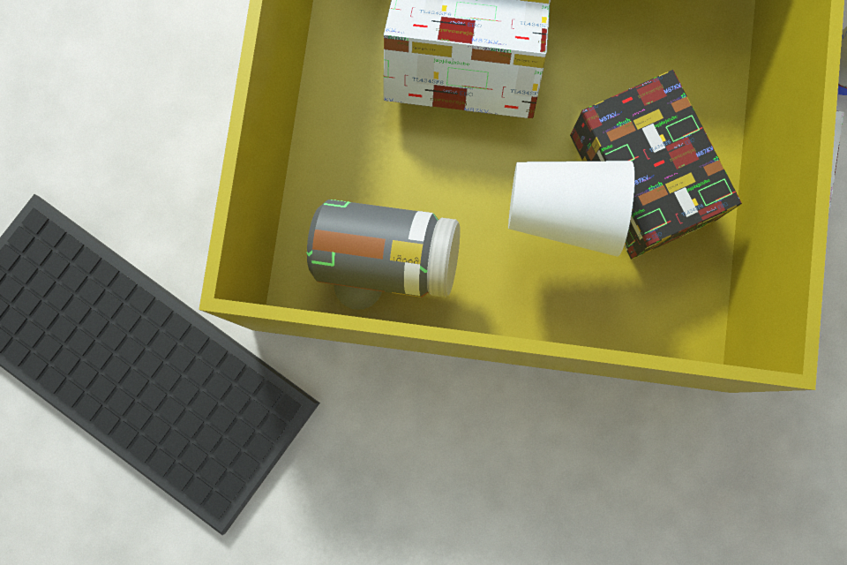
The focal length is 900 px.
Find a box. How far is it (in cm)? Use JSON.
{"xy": [466, 54], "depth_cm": 69.0}
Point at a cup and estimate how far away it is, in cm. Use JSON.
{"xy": [574, 202], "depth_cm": 63.9}
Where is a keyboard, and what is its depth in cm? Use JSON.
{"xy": [140, 367], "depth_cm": 73.7}
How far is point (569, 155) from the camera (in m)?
0.768
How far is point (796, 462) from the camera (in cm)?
73.4
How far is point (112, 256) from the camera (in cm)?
75.3
